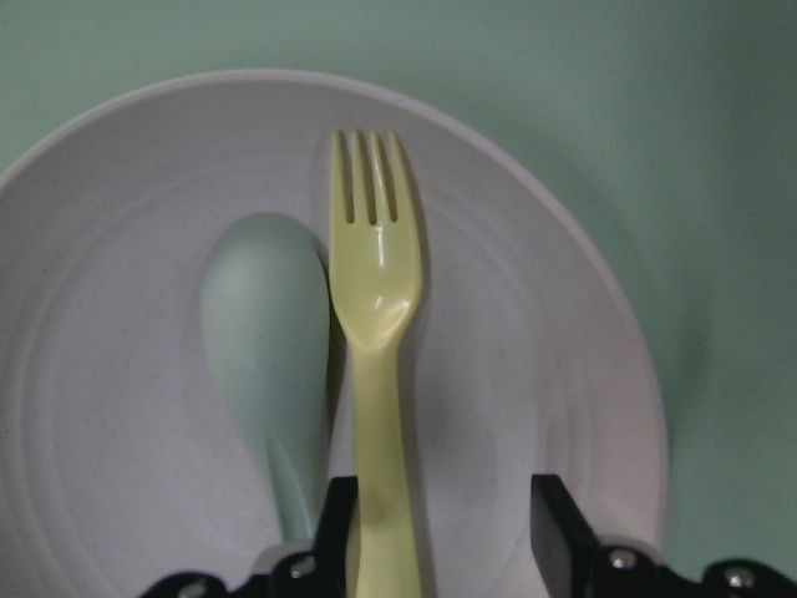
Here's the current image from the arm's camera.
claw alignment to the spoon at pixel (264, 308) (centimetres; count right and up as positive): -5, 6
lateral correction for the fork: left
offset from gripper axis to the plate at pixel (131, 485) (centimetres; use signs: + is right and up): -9, 0
the fork depth (from camera) (centimetres): 16
